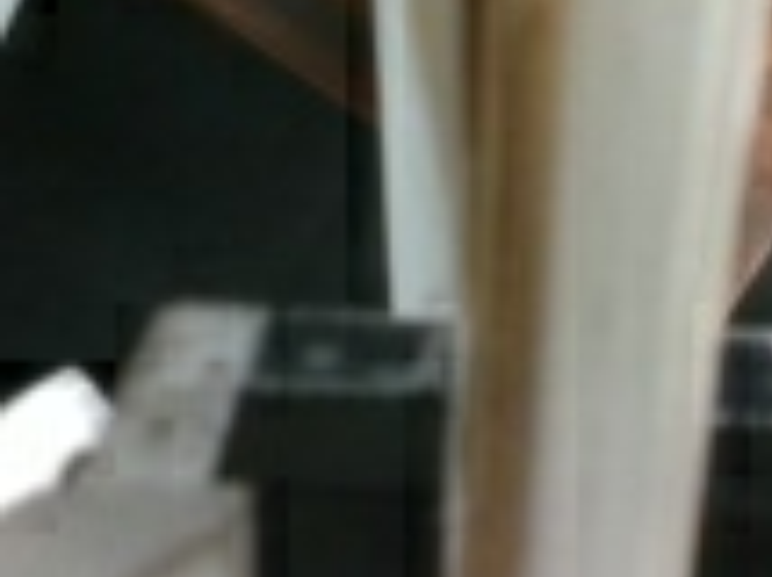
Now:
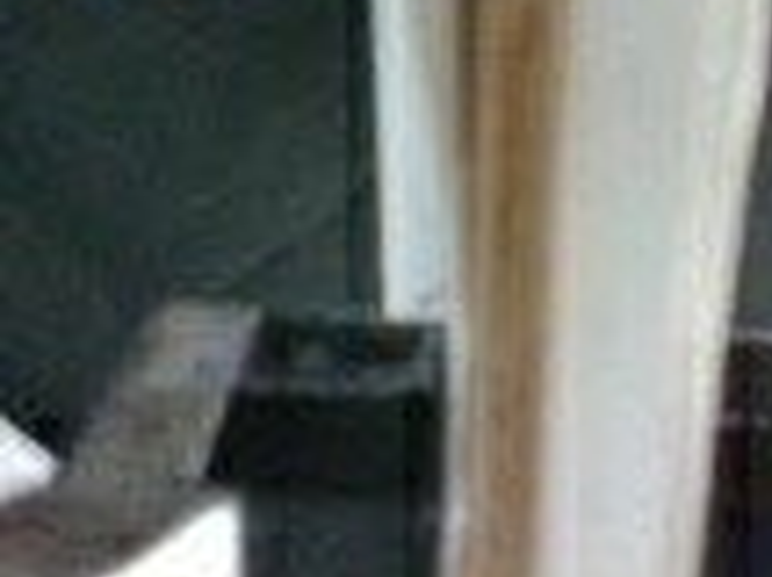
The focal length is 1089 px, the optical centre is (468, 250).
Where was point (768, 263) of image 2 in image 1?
out of view
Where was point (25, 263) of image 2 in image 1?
out of view
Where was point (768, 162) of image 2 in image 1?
out of view
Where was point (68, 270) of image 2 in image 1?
out of view
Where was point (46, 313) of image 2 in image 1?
out of view
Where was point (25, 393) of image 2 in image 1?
out of view
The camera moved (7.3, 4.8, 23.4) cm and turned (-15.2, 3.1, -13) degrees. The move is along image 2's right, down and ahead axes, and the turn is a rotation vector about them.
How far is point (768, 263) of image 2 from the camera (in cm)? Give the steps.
Same point in image 1: out of view, so can't triangulate
Depth by eye ≈ 49.8 cm
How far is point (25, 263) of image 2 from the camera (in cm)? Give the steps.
Same point in image 1: out of view, so can't triangulate
Depth by eye ≈ 54.5 cm
